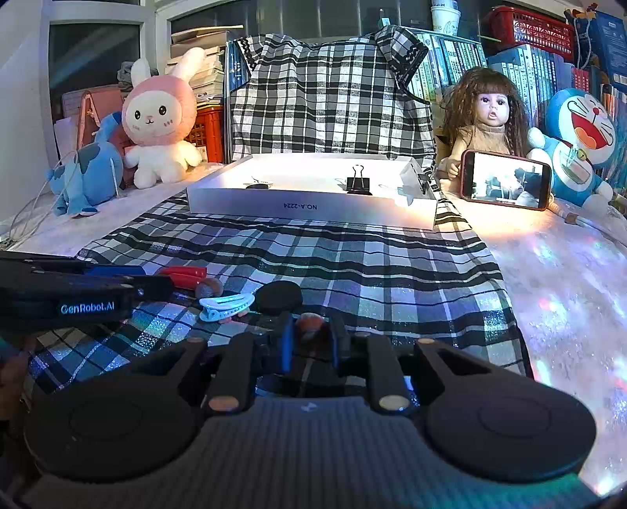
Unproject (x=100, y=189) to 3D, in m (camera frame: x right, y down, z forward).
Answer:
(-0.391, -0.112, 0.437)

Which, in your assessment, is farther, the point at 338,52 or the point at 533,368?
the point at 338,52

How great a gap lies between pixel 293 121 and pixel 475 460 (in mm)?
554

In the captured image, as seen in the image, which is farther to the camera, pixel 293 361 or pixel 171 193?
pixel 171 193

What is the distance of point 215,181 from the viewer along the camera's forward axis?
1.349 ft

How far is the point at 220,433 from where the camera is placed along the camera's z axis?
0.046 m

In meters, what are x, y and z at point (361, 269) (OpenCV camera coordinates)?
(0.042, 0.017, 0.237)

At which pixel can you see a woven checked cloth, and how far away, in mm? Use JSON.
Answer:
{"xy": [353, 259], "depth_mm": 252}

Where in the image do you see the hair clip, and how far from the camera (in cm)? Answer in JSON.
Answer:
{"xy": [225, 306], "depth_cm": 18.3}

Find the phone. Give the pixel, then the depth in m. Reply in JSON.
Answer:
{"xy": [506, 180], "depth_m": 0.368}

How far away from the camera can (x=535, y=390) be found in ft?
0.158

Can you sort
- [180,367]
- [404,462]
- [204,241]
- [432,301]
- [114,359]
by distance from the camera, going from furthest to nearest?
[204,241] > [432,301] > [114,359] > [180,367] > [404,462]

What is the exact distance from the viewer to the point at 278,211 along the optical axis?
0.328 m

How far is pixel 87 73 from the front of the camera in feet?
1.747

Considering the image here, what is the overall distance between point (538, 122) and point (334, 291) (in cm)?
61.4

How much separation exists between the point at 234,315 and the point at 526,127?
53.6cm

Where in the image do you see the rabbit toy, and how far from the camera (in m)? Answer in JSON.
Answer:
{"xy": [159, 121], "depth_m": 0.472}

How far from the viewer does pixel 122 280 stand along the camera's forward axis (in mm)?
145

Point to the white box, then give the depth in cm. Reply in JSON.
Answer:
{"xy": [310, 206], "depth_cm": 31.7}

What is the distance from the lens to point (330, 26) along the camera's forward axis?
0.688 metres

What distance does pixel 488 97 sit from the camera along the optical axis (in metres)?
0.371

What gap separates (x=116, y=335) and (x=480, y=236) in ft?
1.182
